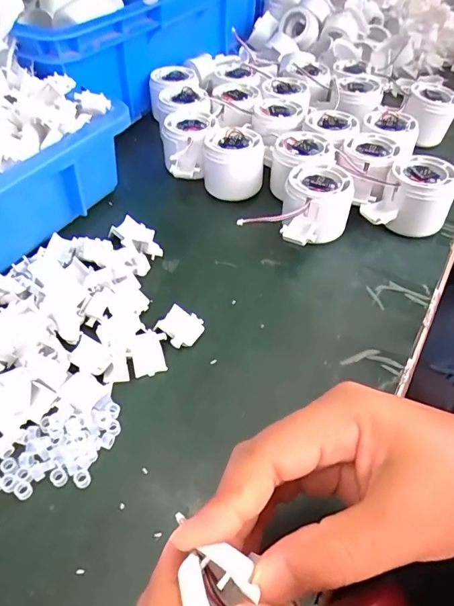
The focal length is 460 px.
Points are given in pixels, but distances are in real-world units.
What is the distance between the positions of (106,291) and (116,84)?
10.63 inches

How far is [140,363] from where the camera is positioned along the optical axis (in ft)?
1.026

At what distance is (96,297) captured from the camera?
338mm

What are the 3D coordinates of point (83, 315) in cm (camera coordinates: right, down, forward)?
(-10.4, 0.9, 33.2)

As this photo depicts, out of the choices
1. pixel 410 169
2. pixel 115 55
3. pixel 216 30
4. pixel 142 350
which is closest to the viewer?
pixel 142 350

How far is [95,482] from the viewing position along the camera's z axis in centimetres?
26.1

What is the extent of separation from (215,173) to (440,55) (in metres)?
0.513

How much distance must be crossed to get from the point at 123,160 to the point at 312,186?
0.764ft

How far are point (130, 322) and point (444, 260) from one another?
273 millimetres

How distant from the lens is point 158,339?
322 mm

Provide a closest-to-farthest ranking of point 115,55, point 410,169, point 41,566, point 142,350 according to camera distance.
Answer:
point 41,566, point 142,350, point 410,169, point 115,55

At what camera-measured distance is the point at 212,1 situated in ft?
1.903

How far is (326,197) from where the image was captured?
0.376 metres

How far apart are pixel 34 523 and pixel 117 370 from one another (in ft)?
0.332

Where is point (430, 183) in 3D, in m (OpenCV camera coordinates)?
(0.171, -0.101, 0.383)

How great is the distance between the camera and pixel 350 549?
156 mm

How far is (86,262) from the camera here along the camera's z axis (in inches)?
14.50

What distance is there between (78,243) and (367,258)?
0.816ft

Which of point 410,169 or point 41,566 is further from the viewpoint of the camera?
point 410,169

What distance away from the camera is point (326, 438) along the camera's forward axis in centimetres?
17.5

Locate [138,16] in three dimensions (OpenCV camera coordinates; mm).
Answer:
(-93, -300, 479)

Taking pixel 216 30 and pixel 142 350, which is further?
pixel 216 30

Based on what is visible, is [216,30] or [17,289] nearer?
[17,289]
